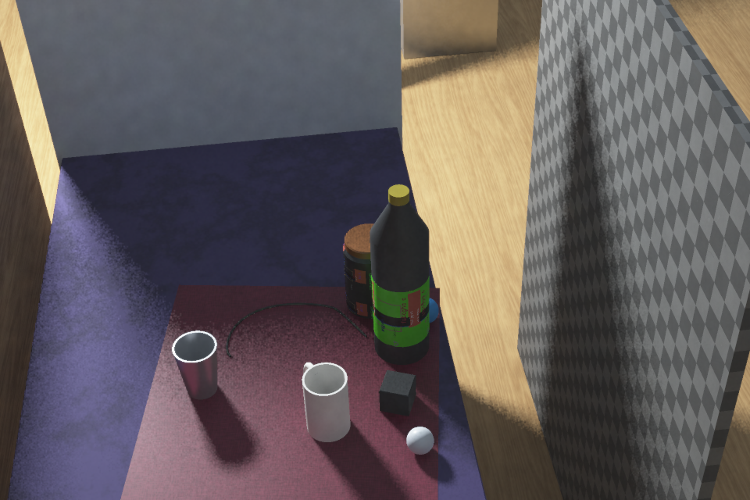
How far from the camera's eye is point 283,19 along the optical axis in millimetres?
2096

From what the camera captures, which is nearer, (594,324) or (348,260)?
(348,260)

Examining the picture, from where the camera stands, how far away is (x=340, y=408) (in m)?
1.621

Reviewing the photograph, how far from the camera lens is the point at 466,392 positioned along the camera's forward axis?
2662 mm

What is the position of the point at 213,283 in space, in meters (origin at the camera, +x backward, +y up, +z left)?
(-1.935, -0.057, 0.277)

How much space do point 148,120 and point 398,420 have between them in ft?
2.852

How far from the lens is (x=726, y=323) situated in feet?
4.545

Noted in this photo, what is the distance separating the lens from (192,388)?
1.712 meters

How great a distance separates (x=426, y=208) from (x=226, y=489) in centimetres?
170.8

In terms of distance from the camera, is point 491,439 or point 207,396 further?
point 491,439

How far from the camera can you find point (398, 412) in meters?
1.690

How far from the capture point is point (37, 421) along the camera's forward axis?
1.706 m

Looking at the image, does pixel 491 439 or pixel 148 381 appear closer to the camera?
pixel 148 381

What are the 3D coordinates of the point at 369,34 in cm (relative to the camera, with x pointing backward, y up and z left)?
(-213.8, 40.9, 1.0)

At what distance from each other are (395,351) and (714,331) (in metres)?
0.518

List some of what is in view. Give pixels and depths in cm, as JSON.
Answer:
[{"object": "cube", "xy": [398, 393], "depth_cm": 166.6}, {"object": "bottle", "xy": [400, 280], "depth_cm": 165.8}]

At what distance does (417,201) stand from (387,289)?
1.567 meters

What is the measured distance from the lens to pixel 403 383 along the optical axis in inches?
66.21
